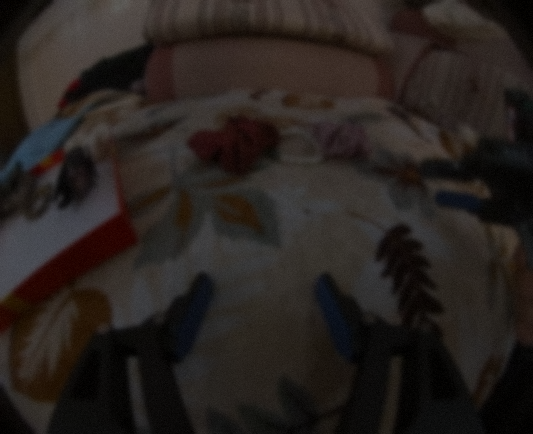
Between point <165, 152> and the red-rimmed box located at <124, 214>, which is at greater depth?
Probably point <165, 152>.

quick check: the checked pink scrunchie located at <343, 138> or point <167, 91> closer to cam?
Pretty sure it's the checked pink scrunchie located at <343, 138>.

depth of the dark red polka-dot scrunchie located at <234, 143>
18.1 cm.

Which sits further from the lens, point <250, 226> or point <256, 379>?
That's point <250, 226>.

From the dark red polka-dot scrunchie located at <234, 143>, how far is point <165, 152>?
Roughly 9.6 cm.

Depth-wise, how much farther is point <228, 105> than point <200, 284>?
Point <228, 105> sits 24.2 cm further back.

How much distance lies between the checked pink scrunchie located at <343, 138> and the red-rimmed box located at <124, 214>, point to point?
Straight line: 22.2 cm.

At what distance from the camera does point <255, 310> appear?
It's about 10.7 cm away.

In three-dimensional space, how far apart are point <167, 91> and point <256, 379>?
Estimated: 62.2 cm.

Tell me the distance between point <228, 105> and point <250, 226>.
Roughly 30.1 cm in a straight line.

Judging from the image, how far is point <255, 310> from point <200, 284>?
Close to 3.4 cm.

